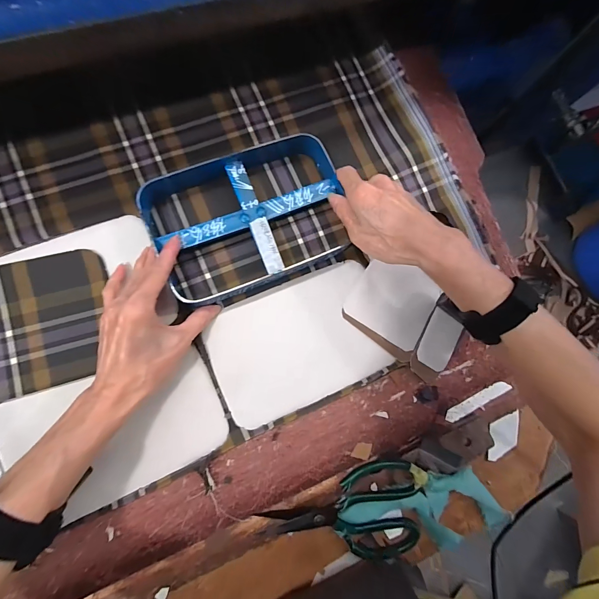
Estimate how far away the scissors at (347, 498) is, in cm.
32.7
